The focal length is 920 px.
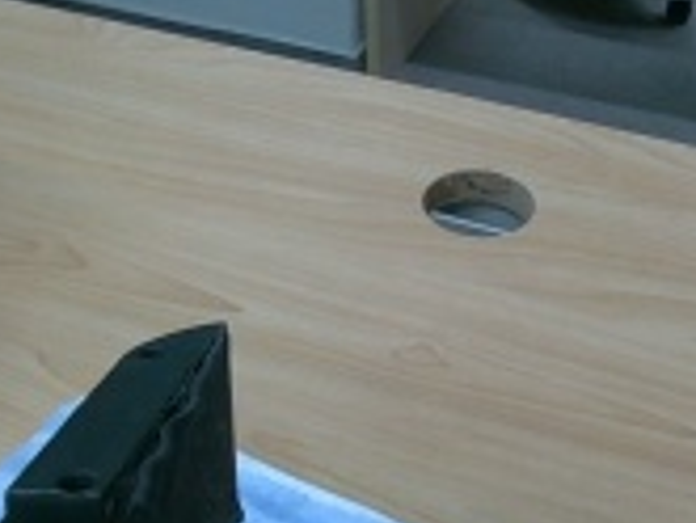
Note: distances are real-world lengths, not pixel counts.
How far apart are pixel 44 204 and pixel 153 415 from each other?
358 mm

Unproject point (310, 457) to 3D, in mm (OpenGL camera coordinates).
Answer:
(-12, -65, -301)

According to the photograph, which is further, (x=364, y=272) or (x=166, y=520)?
(x=364, y=272)

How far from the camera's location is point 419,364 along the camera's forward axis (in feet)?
1.09

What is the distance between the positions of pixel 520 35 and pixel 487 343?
154.5cm

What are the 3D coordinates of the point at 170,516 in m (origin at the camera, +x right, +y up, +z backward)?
(-0.015, -0.022, -0.077)

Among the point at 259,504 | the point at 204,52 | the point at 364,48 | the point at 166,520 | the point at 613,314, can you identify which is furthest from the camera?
the point at 364,48

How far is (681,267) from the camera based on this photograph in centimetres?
36.8

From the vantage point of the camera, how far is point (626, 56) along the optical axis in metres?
1.71

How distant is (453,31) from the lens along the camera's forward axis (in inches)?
70.96

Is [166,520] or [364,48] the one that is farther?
[364,48]

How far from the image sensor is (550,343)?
1.110 feet

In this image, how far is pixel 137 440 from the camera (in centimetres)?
7.4

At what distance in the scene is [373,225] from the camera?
1.300ft

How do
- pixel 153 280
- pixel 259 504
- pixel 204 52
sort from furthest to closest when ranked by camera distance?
1. pixel 204 52
2. pixel 153 280
3. pixel 259 504

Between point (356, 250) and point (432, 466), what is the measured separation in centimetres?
11.4

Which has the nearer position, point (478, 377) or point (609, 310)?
point (478, 377)

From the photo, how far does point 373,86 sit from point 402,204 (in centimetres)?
10.6

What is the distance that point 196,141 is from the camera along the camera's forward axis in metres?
0.45

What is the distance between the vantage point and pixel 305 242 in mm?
389

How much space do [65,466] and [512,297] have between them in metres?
0.30

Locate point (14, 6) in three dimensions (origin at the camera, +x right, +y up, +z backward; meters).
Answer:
(-0.196, 0.150, -0.571)

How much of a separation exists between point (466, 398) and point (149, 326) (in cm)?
12.3
